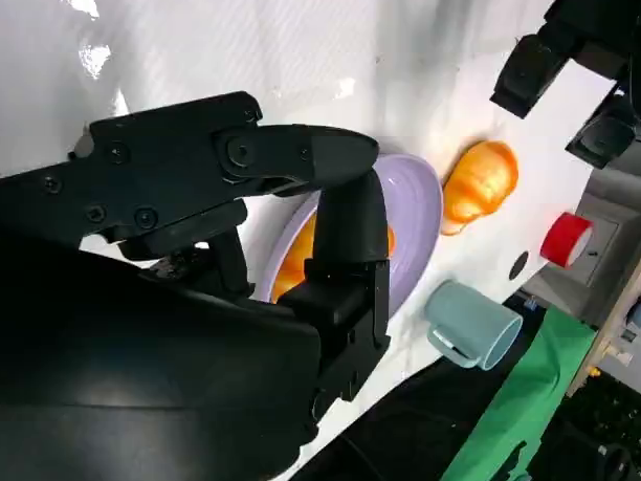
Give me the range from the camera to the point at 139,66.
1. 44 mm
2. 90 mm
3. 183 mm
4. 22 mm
3

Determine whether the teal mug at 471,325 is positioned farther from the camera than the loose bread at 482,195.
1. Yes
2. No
1

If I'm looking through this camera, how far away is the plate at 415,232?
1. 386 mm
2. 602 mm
1

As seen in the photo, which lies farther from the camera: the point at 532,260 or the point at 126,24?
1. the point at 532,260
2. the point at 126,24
1

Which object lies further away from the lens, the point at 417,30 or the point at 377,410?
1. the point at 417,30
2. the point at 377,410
2

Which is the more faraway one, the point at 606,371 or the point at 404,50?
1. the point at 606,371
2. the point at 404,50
1

